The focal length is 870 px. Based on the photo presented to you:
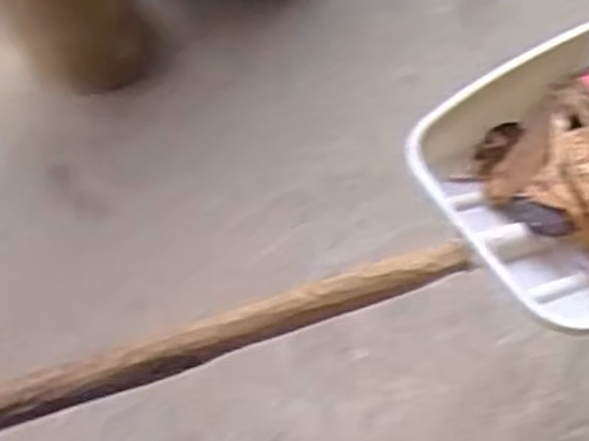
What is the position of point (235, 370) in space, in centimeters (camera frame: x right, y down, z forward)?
(-9.6, 25.2, 146.0)

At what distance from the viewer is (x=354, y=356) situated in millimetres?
1448

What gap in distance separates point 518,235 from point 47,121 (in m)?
1.074

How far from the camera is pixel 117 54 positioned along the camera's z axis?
1714 mm

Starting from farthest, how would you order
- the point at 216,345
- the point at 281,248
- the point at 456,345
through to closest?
the point at 281,248 → the point at 456,345 → the point at 216,345

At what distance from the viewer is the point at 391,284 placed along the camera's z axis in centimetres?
84.1

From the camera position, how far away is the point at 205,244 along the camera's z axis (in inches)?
65.36

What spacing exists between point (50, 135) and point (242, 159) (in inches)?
14.66

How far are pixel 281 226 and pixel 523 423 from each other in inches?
22.61

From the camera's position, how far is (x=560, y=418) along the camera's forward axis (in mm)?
1355

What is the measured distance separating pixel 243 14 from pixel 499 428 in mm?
1056

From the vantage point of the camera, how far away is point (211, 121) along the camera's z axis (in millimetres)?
1724

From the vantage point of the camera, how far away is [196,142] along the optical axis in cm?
170.6

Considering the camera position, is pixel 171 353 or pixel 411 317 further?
pixel 411 317

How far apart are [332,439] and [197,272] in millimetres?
441

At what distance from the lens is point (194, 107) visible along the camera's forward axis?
177.0cm

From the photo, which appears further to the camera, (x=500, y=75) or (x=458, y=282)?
(x=458, y=282)

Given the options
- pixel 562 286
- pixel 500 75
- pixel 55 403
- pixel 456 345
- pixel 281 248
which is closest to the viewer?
pixel 55 403

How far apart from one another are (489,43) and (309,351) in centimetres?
75.1

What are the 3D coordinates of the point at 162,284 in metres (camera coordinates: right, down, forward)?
(-0.245, 0.122, 1.668)

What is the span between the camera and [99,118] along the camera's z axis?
5.735 ft

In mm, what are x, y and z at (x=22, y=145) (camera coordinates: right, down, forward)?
(-514, -141, 1739)
